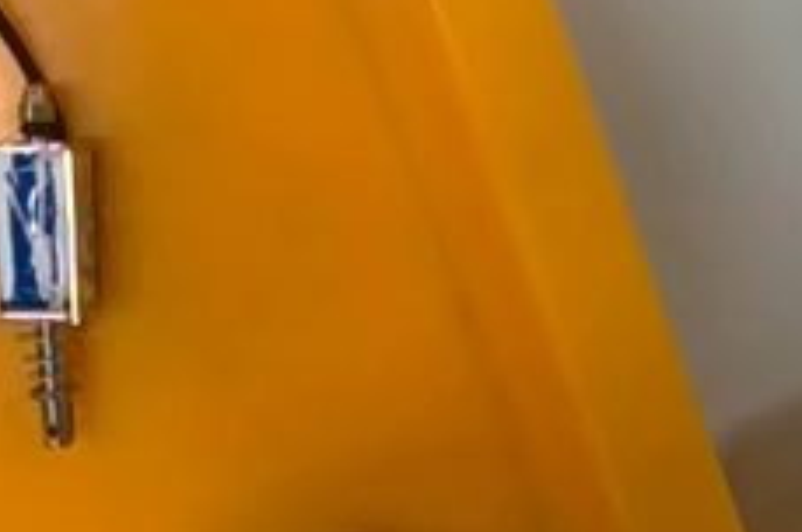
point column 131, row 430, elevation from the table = 0.0 centimeters.
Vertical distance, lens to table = 24.8 centimeters.
